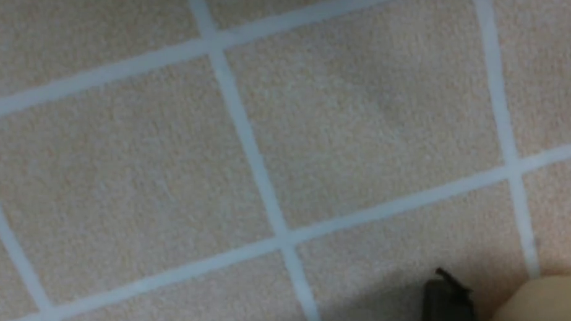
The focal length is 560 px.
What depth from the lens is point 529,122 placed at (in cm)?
11.3

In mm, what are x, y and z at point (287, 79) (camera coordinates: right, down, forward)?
(0, -15, 105)

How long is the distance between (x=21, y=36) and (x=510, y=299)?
0.110m

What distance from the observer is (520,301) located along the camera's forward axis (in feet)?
0.382

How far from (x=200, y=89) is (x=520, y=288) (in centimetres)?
8.1

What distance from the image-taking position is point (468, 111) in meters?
0.111

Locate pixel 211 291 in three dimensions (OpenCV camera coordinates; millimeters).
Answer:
(-15, 27, 115)

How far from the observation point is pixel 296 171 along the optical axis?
0.361 feet

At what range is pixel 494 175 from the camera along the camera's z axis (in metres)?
0.115

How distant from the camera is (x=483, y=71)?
0.109 m

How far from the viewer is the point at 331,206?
11.3 cm

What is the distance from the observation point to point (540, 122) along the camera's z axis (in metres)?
0.113

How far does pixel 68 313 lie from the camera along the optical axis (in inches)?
4.48

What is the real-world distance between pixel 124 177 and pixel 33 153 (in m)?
0.016

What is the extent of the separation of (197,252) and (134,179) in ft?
0.062

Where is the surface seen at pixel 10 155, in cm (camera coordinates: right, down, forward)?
(-5.0, -0.1, 10.5)

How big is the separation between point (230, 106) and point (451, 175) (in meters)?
0.047

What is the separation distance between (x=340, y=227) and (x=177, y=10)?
5.2 cm
